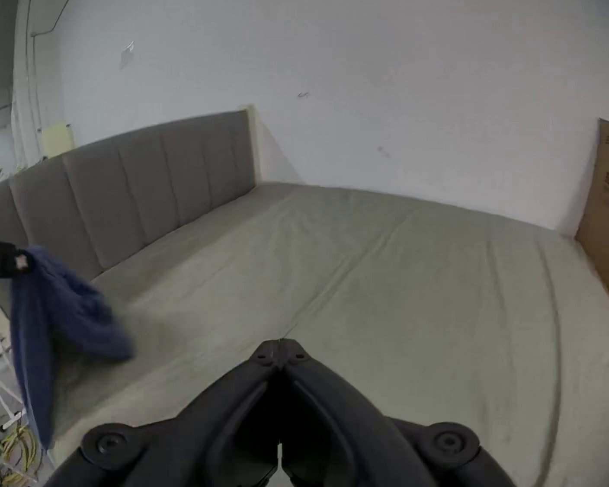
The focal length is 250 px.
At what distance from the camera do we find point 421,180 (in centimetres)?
87.0

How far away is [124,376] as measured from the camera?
285 mm

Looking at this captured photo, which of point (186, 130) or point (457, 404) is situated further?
point (186, 130)

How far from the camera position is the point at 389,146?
865 mm

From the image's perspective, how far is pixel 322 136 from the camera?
37.87 inches

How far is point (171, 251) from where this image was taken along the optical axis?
0.634 m

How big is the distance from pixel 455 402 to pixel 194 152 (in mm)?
955

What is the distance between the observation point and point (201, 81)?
103.4 cm

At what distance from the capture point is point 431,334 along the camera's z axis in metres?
0.364

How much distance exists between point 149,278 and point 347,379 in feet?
1.651

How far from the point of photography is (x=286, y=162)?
3.576 ft

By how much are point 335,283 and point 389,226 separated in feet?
1.004

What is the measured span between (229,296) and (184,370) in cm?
18.2

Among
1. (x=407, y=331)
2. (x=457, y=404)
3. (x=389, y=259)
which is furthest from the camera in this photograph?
(x=389, y=259)

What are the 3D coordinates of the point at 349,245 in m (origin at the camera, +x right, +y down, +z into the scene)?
(0.114, 0.006, 0.619)

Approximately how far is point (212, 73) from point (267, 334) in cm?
124.5

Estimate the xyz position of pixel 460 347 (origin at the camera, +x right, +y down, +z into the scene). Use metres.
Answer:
(0.261, 0.169, 0.331)

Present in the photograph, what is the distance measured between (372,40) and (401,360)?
98.1 centimetres

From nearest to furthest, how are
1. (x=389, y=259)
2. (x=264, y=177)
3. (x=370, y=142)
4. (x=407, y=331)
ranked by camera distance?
(x=407, y=331) < (x=389, y=259) < (x=370, y=142) < (x=264, y=177)

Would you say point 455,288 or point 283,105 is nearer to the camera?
point 455,288

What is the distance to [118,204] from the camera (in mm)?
559

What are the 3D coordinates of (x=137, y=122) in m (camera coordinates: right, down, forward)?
(-1.206, -0.904, 1.380)

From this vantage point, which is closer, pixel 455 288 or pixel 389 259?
pixel 455 288
